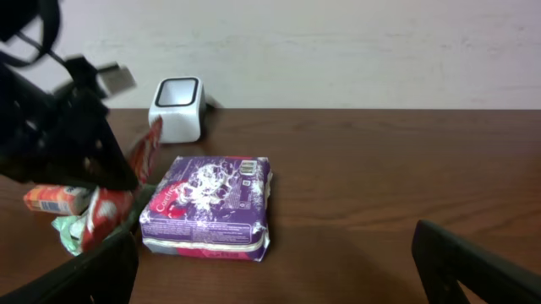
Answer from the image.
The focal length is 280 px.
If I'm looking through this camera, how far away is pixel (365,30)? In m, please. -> 0.506m
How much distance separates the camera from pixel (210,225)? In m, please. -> 0.251m
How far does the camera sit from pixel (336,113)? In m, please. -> 0.576m
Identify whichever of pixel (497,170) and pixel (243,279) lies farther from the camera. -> pixel (497,170)
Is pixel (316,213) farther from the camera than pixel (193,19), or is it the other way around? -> pixel (193,19)
